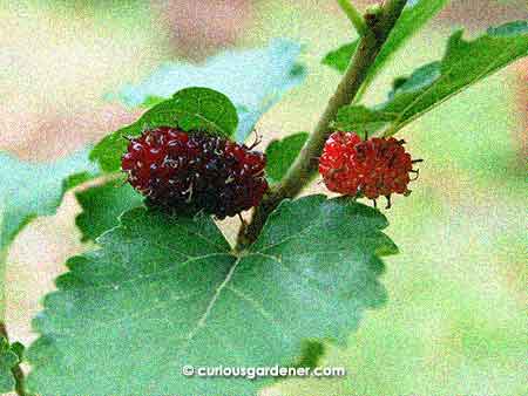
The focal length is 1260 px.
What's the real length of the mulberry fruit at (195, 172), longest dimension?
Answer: Approximately 0.9 inches
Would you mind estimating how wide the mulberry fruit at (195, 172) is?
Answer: Approximately 0.5 inches
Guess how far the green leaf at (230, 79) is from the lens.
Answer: Approximately 10.4 inches
